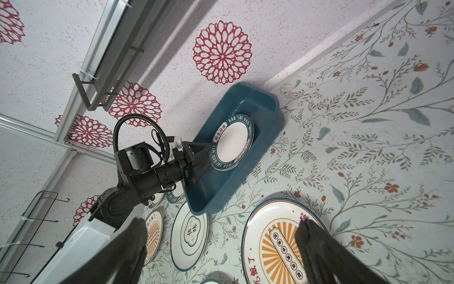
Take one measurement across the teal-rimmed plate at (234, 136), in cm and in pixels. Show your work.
True span ≈ 18.1 cm
Edges: (213, 167), (248, 117)
Span in the image = √((248 − 213)² + (167 − 117)²) = 61 px
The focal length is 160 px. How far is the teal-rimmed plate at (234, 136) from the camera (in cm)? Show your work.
Distance from the camera = focal length × true span ÷ span in the image = 160 × 18.1 ÷ 61 = 47.5 cm
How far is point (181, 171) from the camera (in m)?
0.41
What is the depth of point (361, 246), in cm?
23.1
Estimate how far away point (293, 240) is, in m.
0.29
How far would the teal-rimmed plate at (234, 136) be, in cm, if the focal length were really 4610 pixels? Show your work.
Distance from the camera = focal length × true span ÷ span in the image = 4610 × 18.1 ÷ 61 = 1367.9 cm
